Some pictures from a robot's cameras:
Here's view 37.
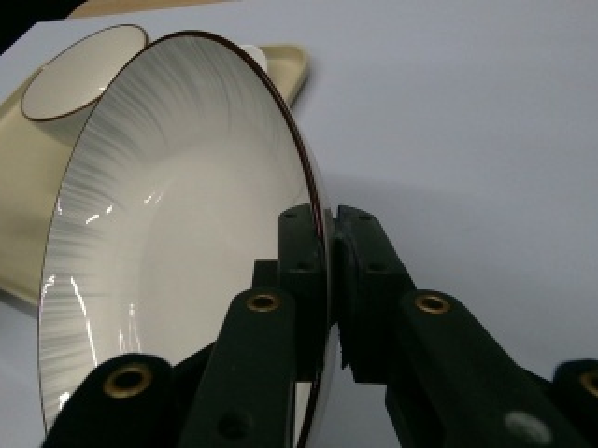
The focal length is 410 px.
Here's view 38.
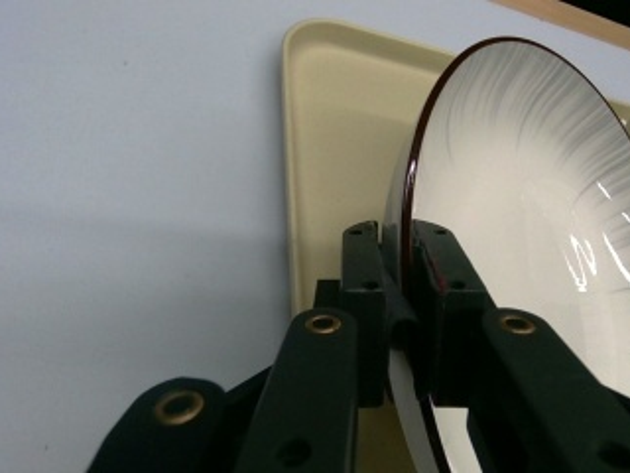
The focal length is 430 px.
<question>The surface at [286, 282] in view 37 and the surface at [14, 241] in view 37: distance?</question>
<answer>353 mm</answer>
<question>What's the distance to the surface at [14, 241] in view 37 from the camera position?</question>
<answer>338 mm</answer>
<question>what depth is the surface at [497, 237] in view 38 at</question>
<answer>186 mm</answer>
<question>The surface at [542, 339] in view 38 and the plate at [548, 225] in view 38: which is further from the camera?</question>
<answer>The plate at [548, 225] in view 38</answer>
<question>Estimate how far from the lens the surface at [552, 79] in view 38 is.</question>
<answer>181 mm</answer>
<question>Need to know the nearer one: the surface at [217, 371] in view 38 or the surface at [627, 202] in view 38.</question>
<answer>The surface at [217, 371] in view 38</answer>
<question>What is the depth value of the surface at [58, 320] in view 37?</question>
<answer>189 mm</answer>
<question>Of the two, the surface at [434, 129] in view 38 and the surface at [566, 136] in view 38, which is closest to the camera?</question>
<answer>The surface at [434, 129] in view 38</answer>
